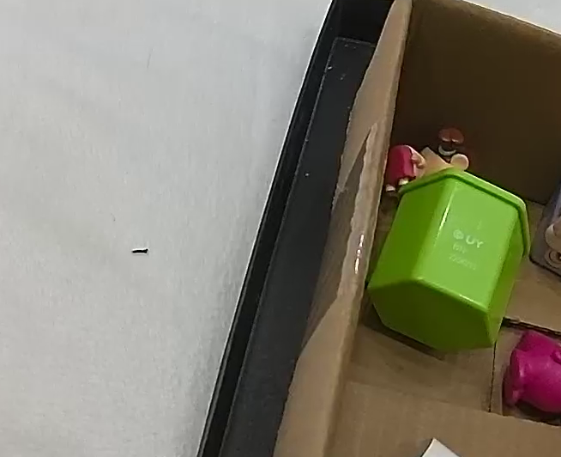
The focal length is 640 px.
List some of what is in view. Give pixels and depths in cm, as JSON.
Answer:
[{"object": "lime-green plastic bin", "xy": [443, 272], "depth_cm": 21.1}]

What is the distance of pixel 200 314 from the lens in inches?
10.17

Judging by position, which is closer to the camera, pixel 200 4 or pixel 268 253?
pixel 268 253

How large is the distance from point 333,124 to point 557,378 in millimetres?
163

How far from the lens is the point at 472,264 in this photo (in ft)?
0.699

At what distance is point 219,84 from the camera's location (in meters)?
0.334

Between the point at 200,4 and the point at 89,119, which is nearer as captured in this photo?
the point at 89,119

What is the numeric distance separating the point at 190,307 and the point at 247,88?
12.9 centimetres

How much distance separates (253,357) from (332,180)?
0.095 metres

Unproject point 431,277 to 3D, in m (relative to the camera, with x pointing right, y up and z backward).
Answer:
(0.050, -0.016, -0.210)

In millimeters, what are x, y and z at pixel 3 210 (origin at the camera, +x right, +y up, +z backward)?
(-130, 12, -283)

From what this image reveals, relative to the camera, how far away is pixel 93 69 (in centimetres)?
33.8

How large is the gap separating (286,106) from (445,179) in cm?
12.1

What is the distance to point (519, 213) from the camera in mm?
226

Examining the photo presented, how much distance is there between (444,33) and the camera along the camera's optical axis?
232 mm

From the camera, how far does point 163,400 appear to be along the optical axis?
238 mm

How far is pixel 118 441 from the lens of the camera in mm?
228

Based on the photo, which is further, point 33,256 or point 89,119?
point 89,119
